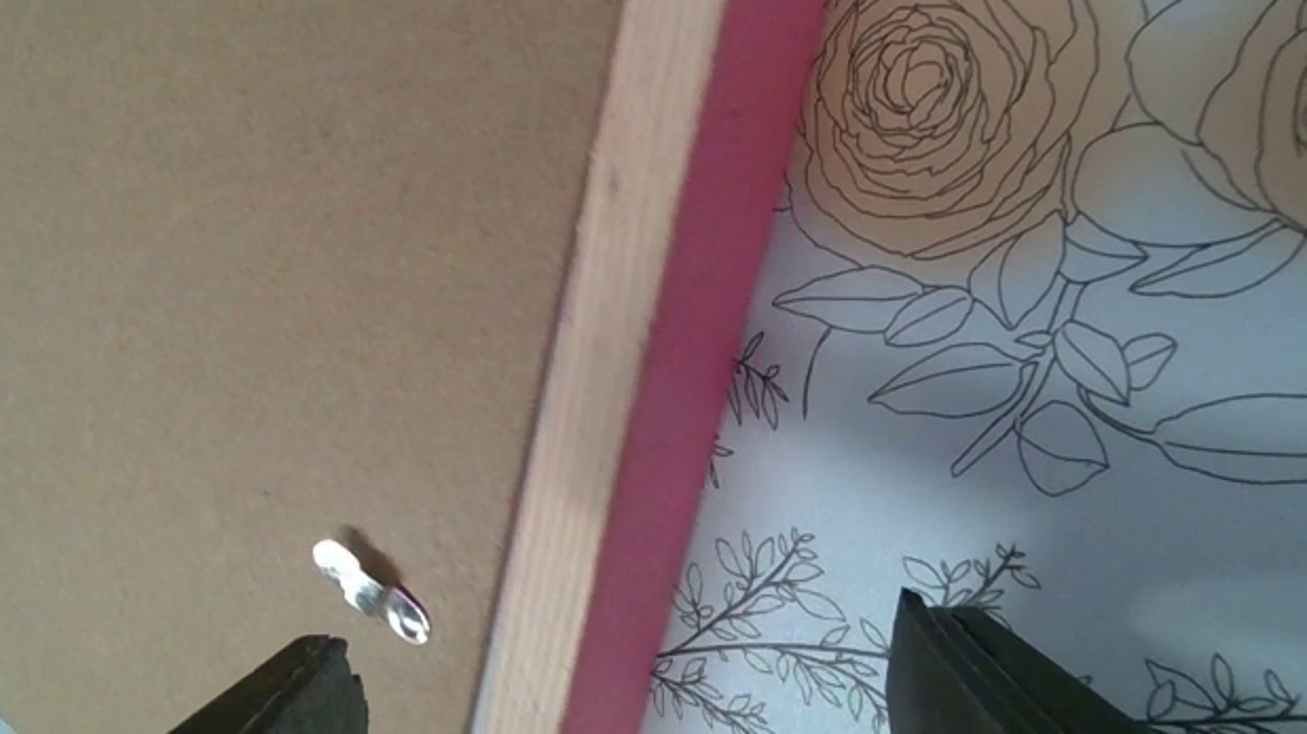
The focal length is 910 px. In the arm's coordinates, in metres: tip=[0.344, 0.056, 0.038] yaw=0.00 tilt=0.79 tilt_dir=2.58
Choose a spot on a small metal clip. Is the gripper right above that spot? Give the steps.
Small metal clip: at (375, 597)
Spot straight below the gripper: (786, 608)
Error right in the picture: about -0.077 m
Error up in the picture: about -0.012 m
Picture right, in the arm's axes = (cos(yaw), sin(yaw)) = (cos(0.00), sin(0.00)) = (1.000, 0.000)
Picture up, in the arm's axes = (-sin(yaw), cos(yaw)) = (0.000, 1.000)
Move = error right * picture right + error up * picture up = -0.077 * (1.000, 0.000) + (-0.012) * (0.000, 1.000) = (-0.077, -0.012) m
Target = tip + move = (0.344, 0.056) + (-0.077, -0.012) = (0.267, 0.044) m
Length of the move = sqrt((-0.077)^2 + (-0.012)^2) = 0.078 m
Lined up (within 0.02 m)? 0.078 >= 0.02, so no
